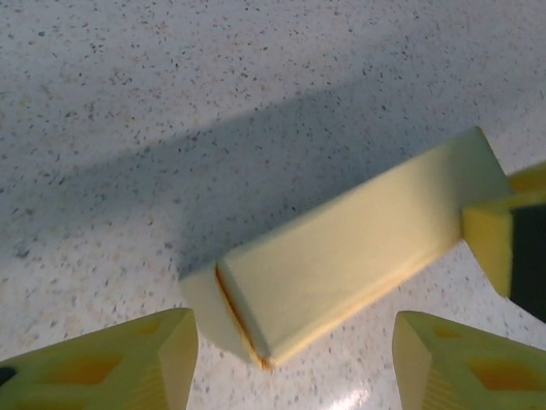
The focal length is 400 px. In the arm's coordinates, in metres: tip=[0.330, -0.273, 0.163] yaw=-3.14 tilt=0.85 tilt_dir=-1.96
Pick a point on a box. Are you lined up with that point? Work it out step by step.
Box: pixel (353, 245)
Spot straight below the gripper: (238, 322)
Error right in the picture ≈ 0.044 m
Error up in the picture ≈ 0.028 m
Picture right, in the arm's axes = (cos(yaw), sin(yaw)) = (cos(-3.14), sin(-3.14)) = (-1.000, -0.002)
Picture up, in the arm's axes = (-sin(yaw), cos(yaw)) = (0.002, -1.000)
Move = error right · picture right + error up · picture up = 0.044 · (-1.000, -0.002) + 0.028 · (0.002, -1.000) = (-0.044, -0.028) m
Target = tip + move = (0.330, -0.273) + (-0.044, -0.028) = (0.286, -0.301) m
Length of the move = √((-0.044)² + (-0.028)²) = 0.052 m
Lined up (within 0.02 m)? 0.052 ≥ 0.02, so no
